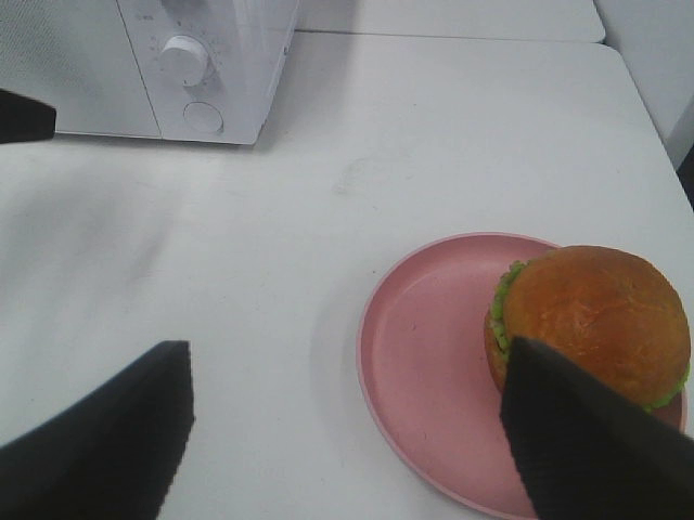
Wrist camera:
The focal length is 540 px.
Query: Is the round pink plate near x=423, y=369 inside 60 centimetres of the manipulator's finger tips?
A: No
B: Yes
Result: B
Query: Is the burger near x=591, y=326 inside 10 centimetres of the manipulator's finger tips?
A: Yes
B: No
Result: B
